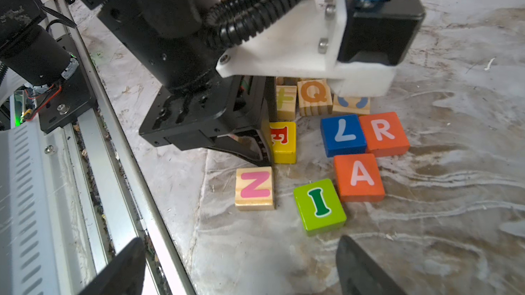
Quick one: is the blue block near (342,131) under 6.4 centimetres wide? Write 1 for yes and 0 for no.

1

